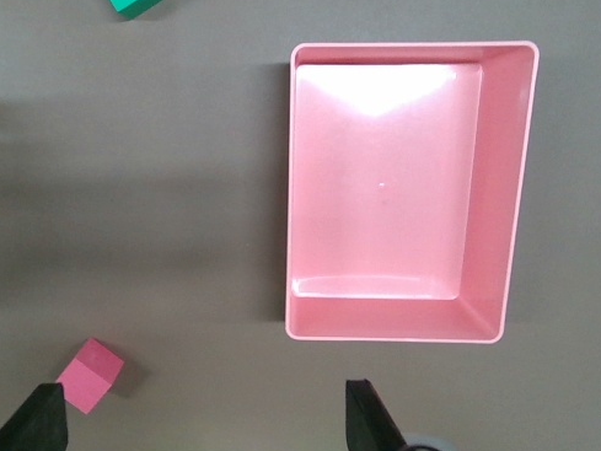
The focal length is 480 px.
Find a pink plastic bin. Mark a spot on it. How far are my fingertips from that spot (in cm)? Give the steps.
Where the fingertips would meet: pixel (206, 387), depth ≈ 16.4 cm
Pink plastic bin: pixel (408, 133), depth ≈ 57.8 cm
Ahead = object depth − fingertip depth = 57.8 − 16.4 = 41.4 cm
Right of the fingertips ≈ 21.9 cm
Down from the fingertips ≈ -15.9 cm
Distance = √(ahead² + right² + down²) = √(41.4² + 21.9² + (-15.9)²) = 49.5 cm
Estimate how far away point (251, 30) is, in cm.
56.5
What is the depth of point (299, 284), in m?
0.635
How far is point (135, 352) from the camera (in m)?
0.672
